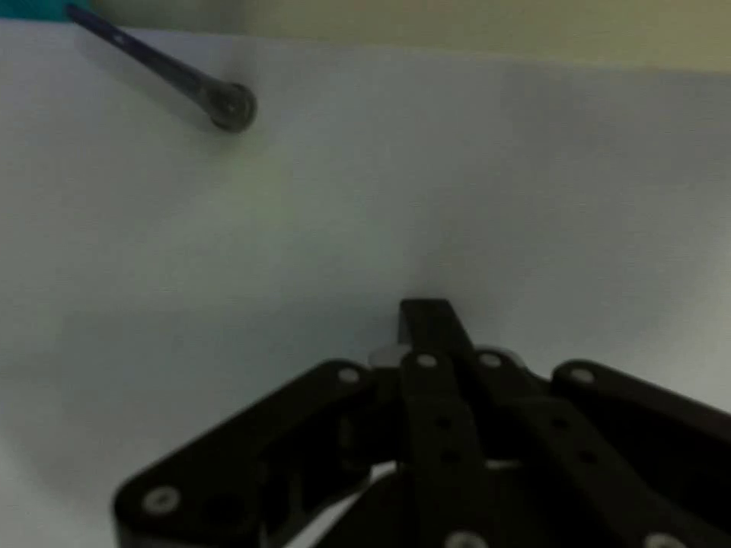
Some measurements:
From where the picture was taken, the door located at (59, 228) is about 0.164 m away.
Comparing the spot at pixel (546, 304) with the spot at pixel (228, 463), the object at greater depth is the spot at pixel (546, 304).
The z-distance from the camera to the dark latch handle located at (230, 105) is 0.151 m.
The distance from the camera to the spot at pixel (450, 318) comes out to 0.156 m.
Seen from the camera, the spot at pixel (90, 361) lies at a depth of 0.175 m.
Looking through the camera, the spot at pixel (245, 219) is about 0.167 m away.
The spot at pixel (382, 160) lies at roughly 0.165 m from the camera.
